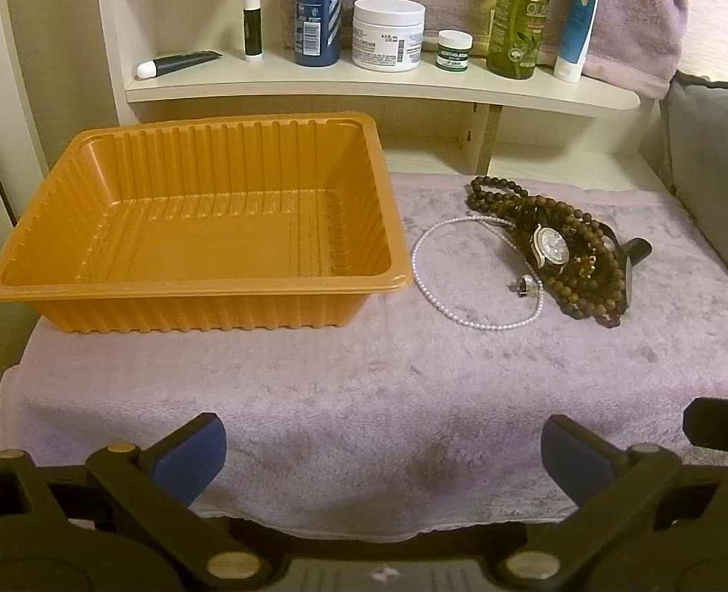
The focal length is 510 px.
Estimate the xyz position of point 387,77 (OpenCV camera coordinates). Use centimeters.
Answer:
(2.0, -19.1, 41.7)

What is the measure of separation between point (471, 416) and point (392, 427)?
48 mm

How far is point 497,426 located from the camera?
29.8 centimetres

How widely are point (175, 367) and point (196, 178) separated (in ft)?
0.629

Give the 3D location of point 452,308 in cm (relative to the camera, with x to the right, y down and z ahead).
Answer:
(6.2, 0.9, 35.6)

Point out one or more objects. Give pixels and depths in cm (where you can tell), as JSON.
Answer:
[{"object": "silver watch", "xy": [552, 250], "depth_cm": 36.3}, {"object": "empty orange plastic tray", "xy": [370, 218], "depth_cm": 34.5}, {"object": "white jar", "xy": [389, 33], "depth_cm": 39.4}, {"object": "cream shelf", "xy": [398, 84], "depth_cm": 40.8}, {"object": "white pearl necklace", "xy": [429, 296]}]

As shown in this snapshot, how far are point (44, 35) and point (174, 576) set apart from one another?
1.928ft

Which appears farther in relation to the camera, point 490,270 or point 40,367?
point 490,270

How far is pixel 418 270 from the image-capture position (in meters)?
0.383

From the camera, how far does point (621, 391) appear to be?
1.022 feet

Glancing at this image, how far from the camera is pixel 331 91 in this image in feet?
1.349

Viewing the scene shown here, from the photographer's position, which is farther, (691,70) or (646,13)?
(691,70)

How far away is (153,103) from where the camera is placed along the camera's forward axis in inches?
17.03

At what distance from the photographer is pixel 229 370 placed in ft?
1.016

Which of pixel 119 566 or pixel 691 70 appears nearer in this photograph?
pixel 119 566

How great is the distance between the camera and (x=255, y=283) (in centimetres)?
27.7

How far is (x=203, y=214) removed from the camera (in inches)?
16.44

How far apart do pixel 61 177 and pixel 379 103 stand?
32.3cm
